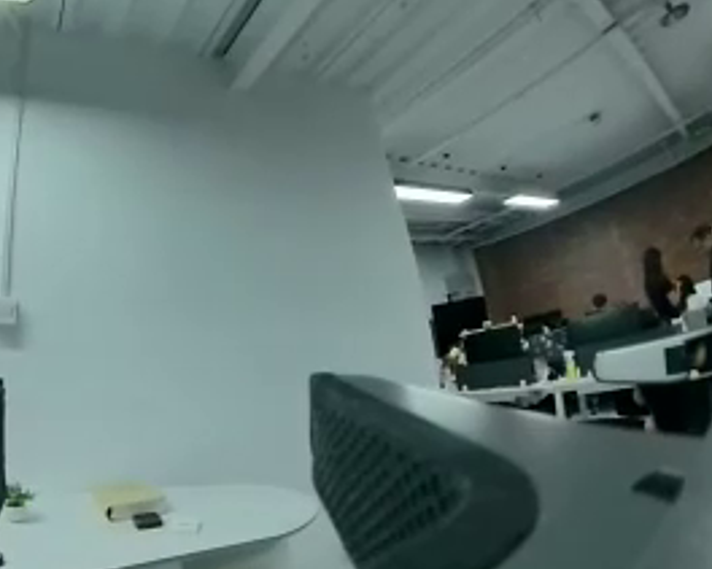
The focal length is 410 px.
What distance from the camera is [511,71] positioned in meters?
2.75

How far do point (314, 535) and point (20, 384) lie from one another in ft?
3.75

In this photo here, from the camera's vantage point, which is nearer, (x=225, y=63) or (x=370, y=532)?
(x=370, y=532)

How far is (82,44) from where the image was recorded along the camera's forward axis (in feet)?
4.12

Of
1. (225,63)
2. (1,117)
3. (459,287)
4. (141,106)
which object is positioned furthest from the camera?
(459,287)

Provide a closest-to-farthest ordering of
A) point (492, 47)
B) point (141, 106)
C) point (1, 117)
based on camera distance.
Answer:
1. point (1, 117)
2. point (141, 106)
3. point (492, 47)

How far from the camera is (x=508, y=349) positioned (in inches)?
172.70

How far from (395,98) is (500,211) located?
4186 millimetres

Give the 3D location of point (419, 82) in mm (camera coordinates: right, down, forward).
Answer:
(480, -1255, 2564)

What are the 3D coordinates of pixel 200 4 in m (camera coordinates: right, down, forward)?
(-0.571, -1.187, 1.378)

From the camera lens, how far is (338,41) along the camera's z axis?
194.5 cm

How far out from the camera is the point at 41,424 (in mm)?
1007

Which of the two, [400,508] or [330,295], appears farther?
[330,295]

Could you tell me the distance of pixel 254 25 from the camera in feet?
5.24

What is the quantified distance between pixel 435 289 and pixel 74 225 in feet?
19.81

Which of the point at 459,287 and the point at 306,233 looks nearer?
the point at 306,233

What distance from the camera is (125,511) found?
914 mm

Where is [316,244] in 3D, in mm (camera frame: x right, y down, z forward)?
(-173, -182, 1920)

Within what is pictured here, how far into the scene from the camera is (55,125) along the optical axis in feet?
3.73

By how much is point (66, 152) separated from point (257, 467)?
1391mm

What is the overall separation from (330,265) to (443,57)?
1.48 metres

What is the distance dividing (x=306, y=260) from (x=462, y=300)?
16.836 ft

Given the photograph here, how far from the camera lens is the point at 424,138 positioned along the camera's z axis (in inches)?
136.84
